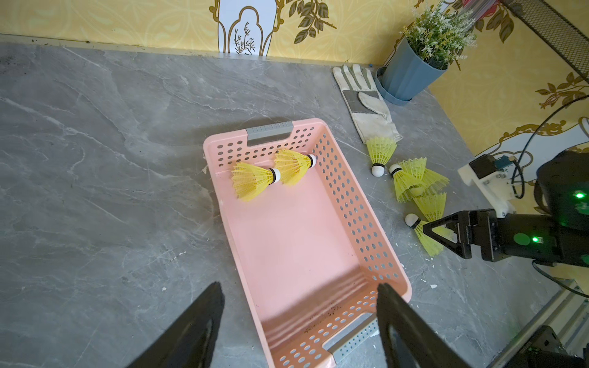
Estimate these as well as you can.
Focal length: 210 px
Report the depth value at the box at pixel (301, 236).
35.3cm

